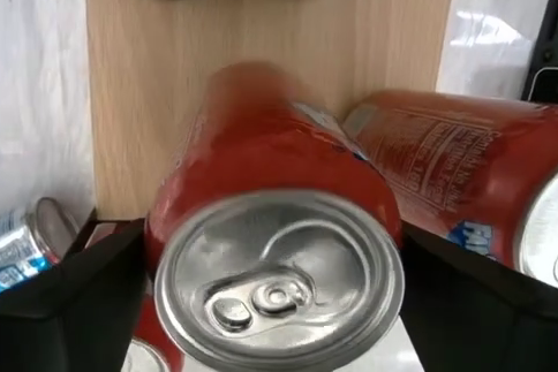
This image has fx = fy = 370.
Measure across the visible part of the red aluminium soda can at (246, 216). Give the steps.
Physical span ≈ 5.7 cm
Endpoints: (147, 220), (397, 212)
Span in pixels = √((397 - 147)² + (220 - 212)²) = 250 px
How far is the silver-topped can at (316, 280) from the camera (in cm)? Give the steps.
Physical span ≈ 5.2 cm
Endpoints: (156, 280), (404, 280)
Span in pixels = 404 - 156 = 248 px
Distance = focal length · physical span / span in pixels = 370 · 5.2 / 248 = 7.8 cm
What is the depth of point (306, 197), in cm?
7.4
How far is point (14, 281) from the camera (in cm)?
21.2
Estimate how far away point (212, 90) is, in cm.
19.0
